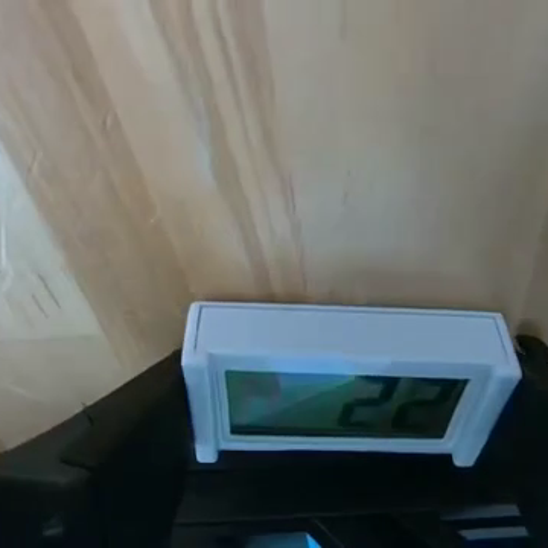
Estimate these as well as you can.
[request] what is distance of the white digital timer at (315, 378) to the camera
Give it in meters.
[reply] 0.089 meters
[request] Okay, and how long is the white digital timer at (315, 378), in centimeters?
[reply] 6.0 centimeters
